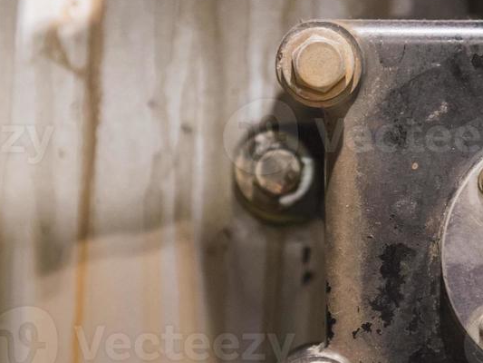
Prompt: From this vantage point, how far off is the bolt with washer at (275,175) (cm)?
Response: Roughly 36.3 cm

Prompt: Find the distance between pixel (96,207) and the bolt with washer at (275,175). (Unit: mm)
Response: Roughly 53 mm

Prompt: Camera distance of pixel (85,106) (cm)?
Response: Roughly 37.1 cm

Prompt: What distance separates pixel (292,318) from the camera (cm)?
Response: Roughly 37.2 cm

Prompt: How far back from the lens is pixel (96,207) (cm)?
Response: Roughly 37.3 cm

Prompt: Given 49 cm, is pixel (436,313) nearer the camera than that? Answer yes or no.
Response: Yes

